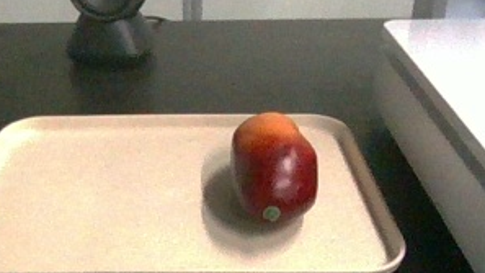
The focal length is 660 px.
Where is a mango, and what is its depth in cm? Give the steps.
Location: (273, 165)
Edges: (232, 168), (317, 168)
Size in pixels = 317 - 232 = 85 px
True size ≈ 5.7 cm
Distance = focal length · true size / size in pixels = 660 · 5.7 / 85 = 44.3 cm
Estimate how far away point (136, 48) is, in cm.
73.3
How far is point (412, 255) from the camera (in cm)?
43.0
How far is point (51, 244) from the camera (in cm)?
44.7
